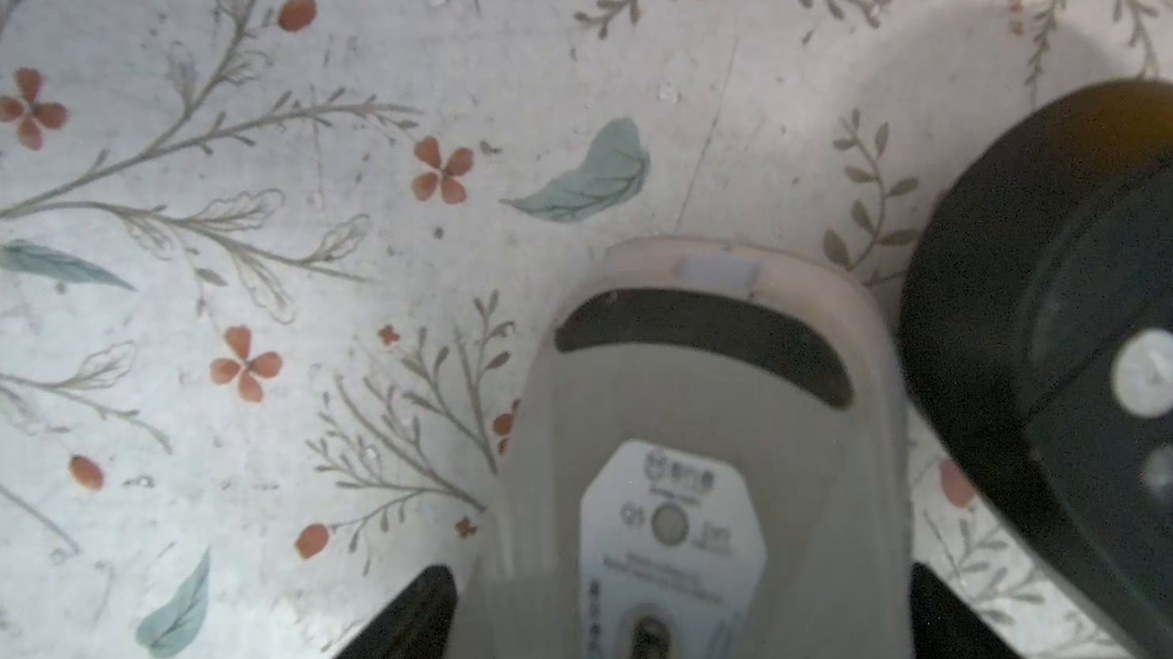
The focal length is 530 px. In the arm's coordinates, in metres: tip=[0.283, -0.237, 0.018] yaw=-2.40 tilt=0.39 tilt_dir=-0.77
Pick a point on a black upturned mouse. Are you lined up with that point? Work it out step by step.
Black upturned mouse: at (1170, 392)
Where the gripper would land: (668, 561)
Offset right in the image ~ 0.063 m
Offset up in the image ~ 0.041 m
Image right, in the arm's axes = (cos(yaw), sin(yaw)) = (cos(-2.40), sin(-2.40)) = (-0.737, -0.675)
Image up, in the arm's axes = (-sin(yaw), cos(yaw)) = (0.675, -0.737)
Move = offset right * image right + offset up * image up = 0.063 * (-0.737, -0.675) + 0.041 * (0.675, -0.737) = (-0.019, -0.073) m
Target = tip + move = (0.283, -0.237) + (-0.019, -0.073) = (0.264, -0.310) m
Distance to move = sqrt((-0.019)**2 + (-0.073)**2) = 0.075 m
Lined up (within 0.02 m)? 0.075 >= 0.02, so no
